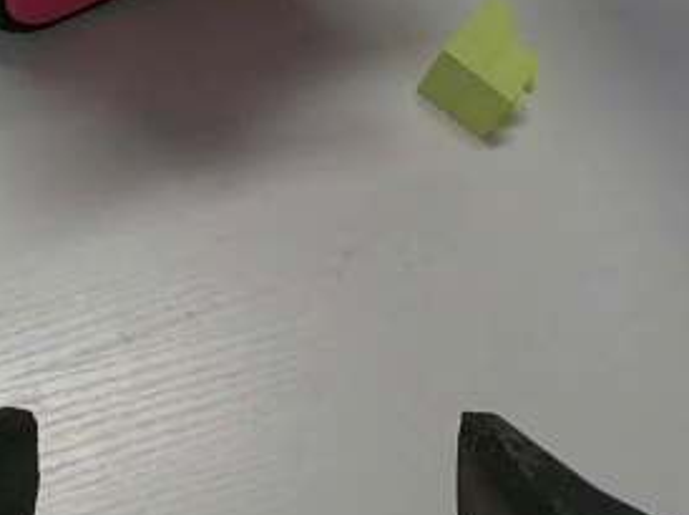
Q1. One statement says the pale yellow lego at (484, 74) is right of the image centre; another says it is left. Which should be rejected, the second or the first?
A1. the second

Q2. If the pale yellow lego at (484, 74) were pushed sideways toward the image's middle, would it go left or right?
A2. left

